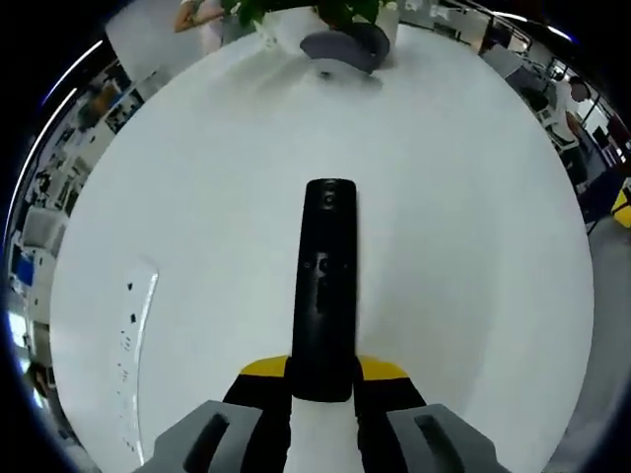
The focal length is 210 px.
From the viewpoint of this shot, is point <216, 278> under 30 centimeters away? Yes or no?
yes
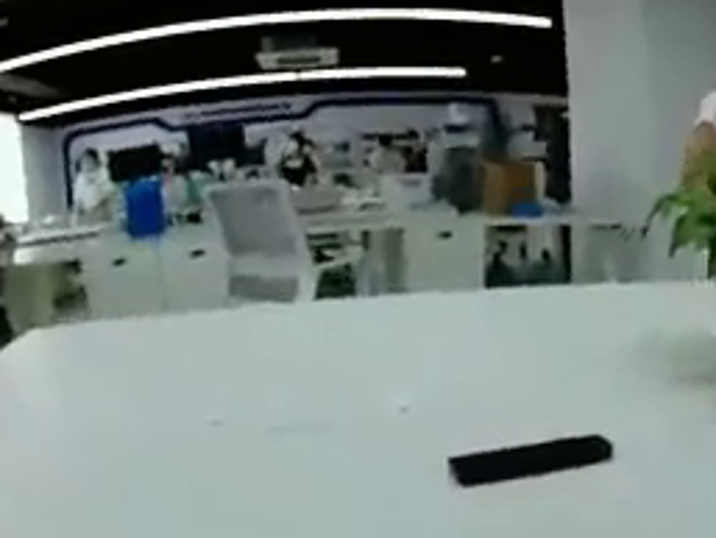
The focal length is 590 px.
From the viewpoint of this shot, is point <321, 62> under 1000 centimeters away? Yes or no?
yes
